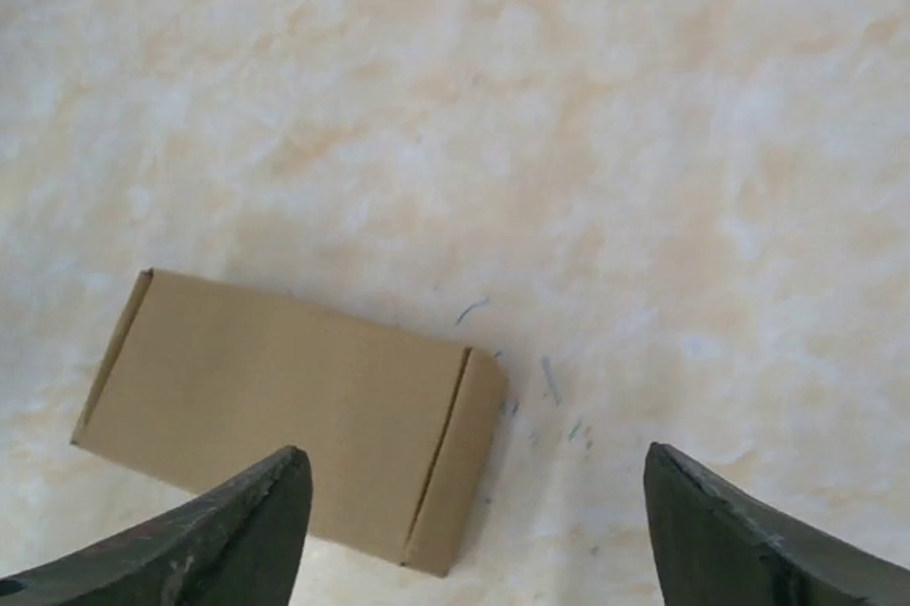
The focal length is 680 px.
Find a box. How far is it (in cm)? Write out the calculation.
Location: (246, 372)
Endpoints: (106, 354), (482, 470)
Size in pixels = sqrt((482 - 106)**2 + (470 - 354)**2) = 393 px
True size ~ 18.9 cm
Distance from the camera = focal length * true size / size in pixels = 680 * 18.9 / 393 = 32.7 cm
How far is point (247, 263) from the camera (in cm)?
38.1
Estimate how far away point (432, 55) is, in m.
0.388
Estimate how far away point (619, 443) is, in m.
0.301
